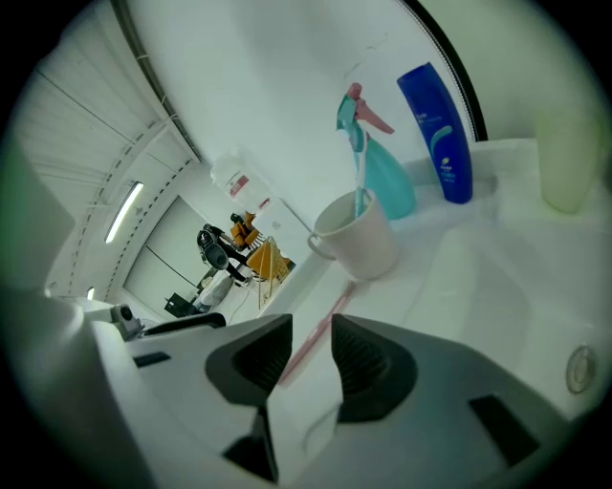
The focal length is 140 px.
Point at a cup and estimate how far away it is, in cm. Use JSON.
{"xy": [361, 244], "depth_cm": 14.7}
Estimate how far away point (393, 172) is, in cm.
18.7
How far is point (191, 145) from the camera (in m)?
2.057
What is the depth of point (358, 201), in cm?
17.1
